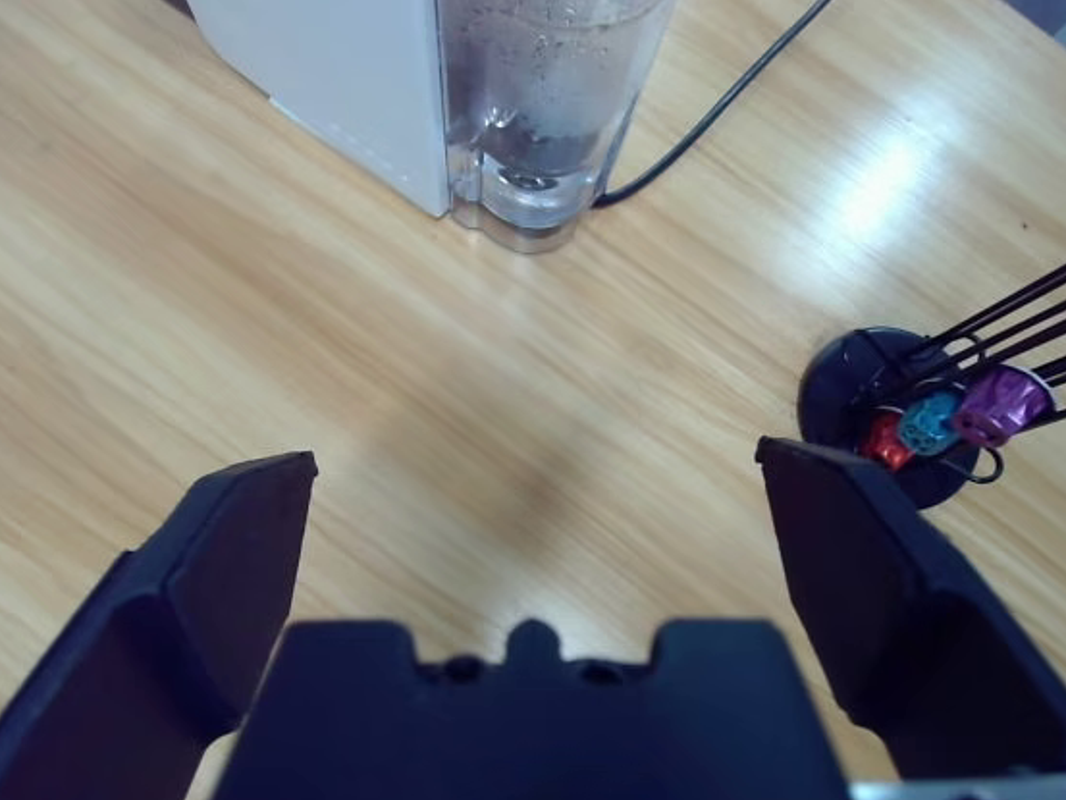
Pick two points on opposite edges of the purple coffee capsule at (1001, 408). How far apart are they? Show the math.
Actual size ≈ 2.7 cm
Edge pixels: (979, 377), (1017, 430)
Size in the image = √((1017 − 979)² + (430 − 377)²) = 65 px
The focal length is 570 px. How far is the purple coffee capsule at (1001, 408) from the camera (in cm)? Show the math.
Depth = focal length × actual size / size in the image = 570 × 2.7 / 65 = 23.7 cm
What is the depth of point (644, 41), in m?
0.22
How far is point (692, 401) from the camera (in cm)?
33.2
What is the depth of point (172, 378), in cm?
30.4
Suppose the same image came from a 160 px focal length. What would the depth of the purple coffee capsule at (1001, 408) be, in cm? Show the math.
Depth = focal length × actual size / size in the image = 160 × 2.7 / 65 = 6.6 cm
